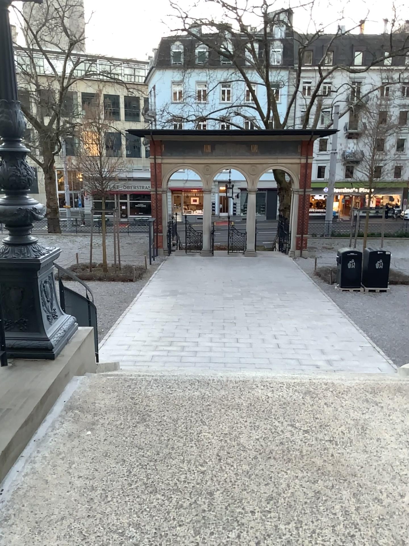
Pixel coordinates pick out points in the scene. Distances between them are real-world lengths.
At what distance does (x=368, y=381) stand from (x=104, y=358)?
2242 mm

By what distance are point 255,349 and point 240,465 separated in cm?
195

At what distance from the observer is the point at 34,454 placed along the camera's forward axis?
2.53 metres

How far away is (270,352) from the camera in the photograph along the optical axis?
4293 millimetres

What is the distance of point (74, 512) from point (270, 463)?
1.03 m

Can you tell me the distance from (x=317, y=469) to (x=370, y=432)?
0.53 metres

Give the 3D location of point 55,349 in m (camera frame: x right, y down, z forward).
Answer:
(-1.13, 0.63, 3.44)

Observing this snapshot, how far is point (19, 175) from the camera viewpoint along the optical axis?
3342mm

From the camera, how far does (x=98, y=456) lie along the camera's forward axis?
2516 millimetres

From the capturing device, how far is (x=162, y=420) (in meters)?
2.89

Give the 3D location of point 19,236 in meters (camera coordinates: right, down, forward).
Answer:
(-1.40, -0.23, 3.43)

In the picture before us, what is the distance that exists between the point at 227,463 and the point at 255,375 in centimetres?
115

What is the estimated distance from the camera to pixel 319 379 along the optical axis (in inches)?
136

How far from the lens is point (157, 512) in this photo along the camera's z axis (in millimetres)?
2129

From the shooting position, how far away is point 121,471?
2396mm

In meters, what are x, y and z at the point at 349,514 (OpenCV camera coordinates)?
(0.68, 1.15, 2.11)

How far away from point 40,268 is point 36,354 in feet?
2.15

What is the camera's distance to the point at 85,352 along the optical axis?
150 inches
